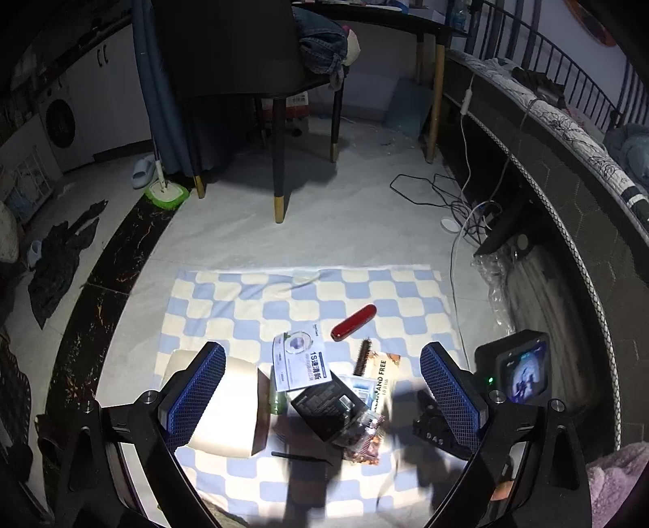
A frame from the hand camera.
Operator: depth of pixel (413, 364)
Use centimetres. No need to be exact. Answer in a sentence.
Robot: In camera coordinates, pixel (413, 364) has a depth of 67 centimetres.
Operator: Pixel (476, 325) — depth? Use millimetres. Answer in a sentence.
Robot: Pixel (476, 325) has a depth from the camera of 775 millimetres.
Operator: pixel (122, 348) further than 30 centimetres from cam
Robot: yes
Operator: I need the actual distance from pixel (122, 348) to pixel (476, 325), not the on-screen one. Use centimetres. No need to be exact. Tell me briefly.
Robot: Straight-line distance, pixel (122, 348) to pixel (476, 325): 125 centimetres.
